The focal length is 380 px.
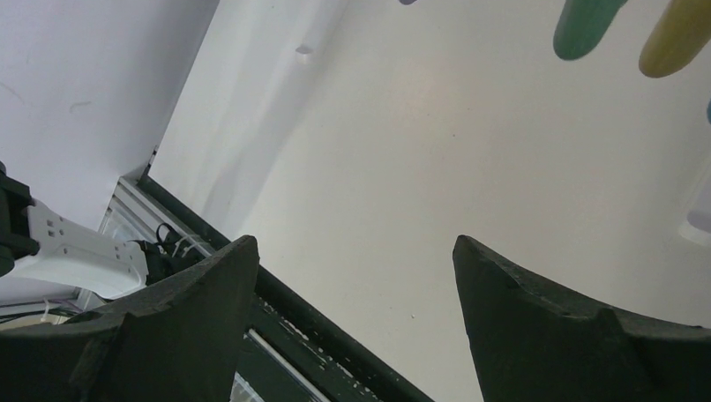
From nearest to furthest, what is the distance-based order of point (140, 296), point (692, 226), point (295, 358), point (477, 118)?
point (140, 296) → point (692, 226) → point (477, 118) → point (295, 358)

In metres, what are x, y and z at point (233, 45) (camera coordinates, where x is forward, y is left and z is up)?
(0.669, 0.215, 0.275)

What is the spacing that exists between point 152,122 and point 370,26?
51.9 centimetres

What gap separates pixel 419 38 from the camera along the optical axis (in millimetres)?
496

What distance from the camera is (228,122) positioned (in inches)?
25.71

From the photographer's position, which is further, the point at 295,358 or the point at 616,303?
the point at 295,358

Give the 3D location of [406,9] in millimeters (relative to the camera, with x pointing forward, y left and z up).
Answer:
(510, -69, 260)

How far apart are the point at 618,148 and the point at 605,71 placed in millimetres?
83

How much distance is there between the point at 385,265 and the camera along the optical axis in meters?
0.484

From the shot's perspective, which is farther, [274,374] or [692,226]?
[274,374]

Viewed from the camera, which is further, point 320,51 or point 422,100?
point 320,51

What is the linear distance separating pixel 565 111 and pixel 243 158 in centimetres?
46.8

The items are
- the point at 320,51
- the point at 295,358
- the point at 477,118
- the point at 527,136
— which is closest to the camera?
the point at 527,136

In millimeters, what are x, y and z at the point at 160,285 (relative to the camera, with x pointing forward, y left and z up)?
(96, 49, -21)

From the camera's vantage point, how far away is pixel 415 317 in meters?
0.457

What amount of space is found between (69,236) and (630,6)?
620 millimetres

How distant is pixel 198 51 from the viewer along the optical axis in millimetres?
714

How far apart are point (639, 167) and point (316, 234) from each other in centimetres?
38.5

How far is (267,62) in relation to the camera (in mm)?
623

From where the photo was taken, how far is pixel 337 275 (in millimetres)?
516

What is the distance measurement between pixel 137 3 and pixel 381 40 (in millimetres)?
467

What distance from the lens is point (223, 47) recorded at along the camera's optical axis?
2.235 feet

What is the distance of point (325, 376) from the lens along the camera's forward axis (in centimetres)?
50.2
